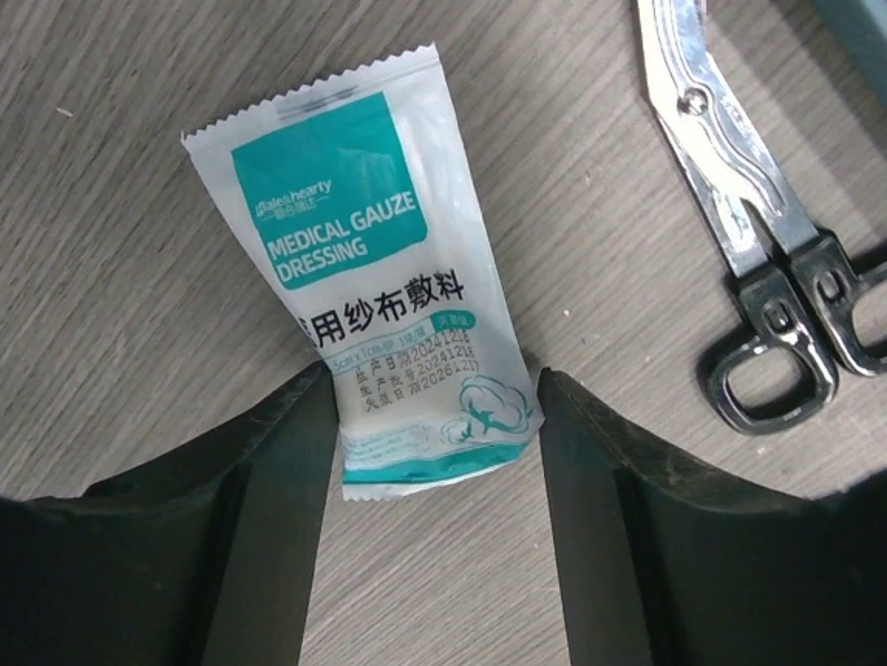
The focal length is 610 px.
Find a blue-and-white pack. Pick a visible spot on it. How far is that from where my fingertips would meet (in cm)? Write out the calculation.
Where the fingertips would meet: at (435, 376), depth ~ 14.9 cm
Blue-and-white pack: at (340, 181), depth ~ 13.0 cm
Ahead = object depth - fingertip depth = 13.0 - 14.9 = -1.9 cm
Right of the fingertips ~ -2.0 cm
Down from the fingertips ~ -4.4 cm
Total distance = sqrt(ahead**2 + right**2 + down**2) = sqrt((-1.9)**2 + (-2.0)**2 + (-4.4)**2) = 5.2 cm
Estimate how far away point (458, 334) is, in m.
0.142
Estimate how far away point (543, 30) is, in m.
0.121
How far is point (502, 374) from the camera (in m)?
0.144
